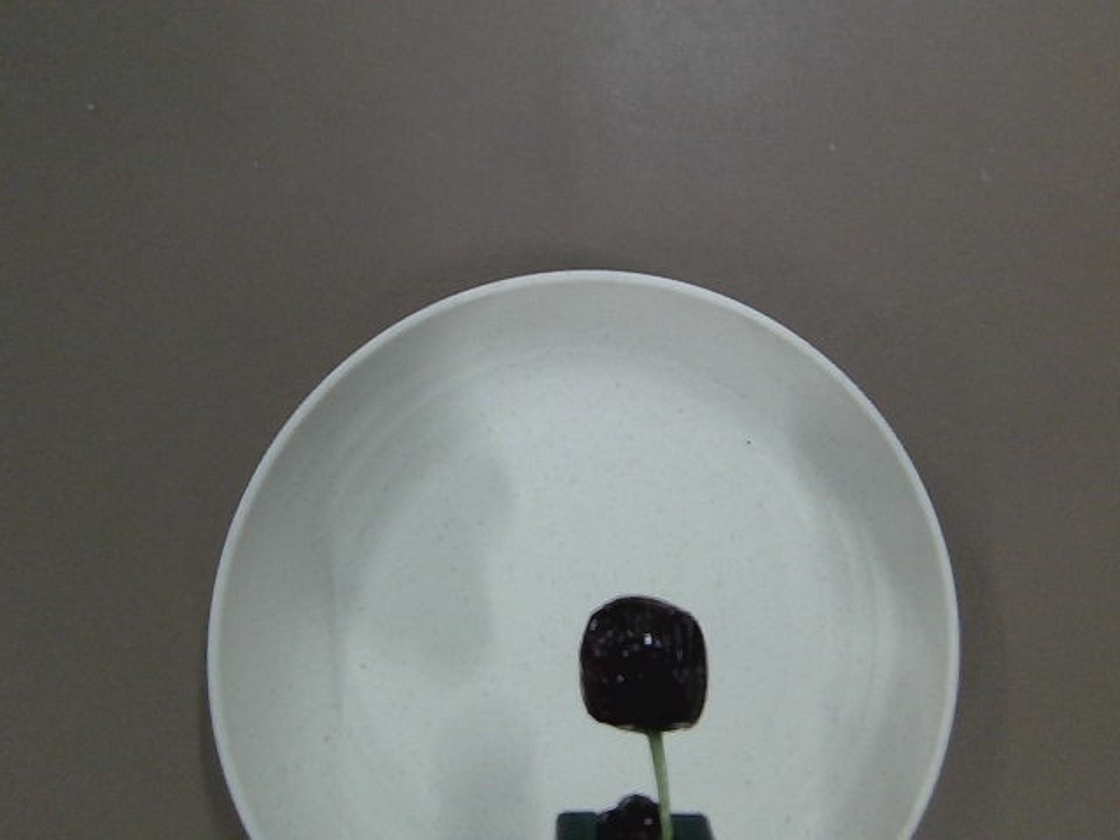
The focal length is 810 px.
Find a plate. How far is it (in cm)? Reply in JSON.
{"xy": [553, 445], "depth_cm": 24.0}
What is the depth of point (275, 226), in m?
0.239
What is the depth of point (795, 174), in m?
0.258
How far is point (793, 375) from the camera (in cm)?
22.9
